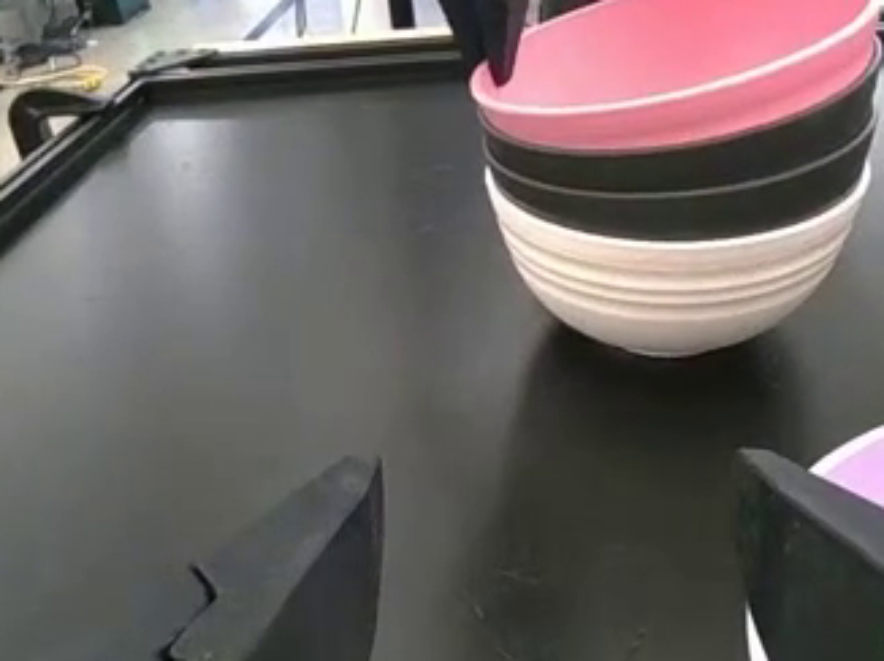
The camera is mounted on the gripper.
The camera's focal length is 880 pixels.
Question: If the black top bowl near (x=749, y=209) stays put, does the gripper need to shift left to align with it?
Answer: No

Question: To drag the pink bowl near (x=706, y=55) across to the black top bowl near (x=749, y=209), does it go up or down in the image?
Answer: down

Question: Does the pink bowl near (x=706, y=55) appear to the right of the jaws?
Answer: Yes

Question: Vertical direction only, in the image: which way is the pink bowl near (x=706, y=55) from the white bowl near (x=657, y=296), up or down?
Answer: up

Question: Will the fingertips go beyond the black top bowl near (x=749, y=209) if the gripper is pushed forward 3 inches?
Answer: No

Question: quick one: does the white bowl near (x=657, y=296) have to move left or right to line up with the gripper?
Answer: left

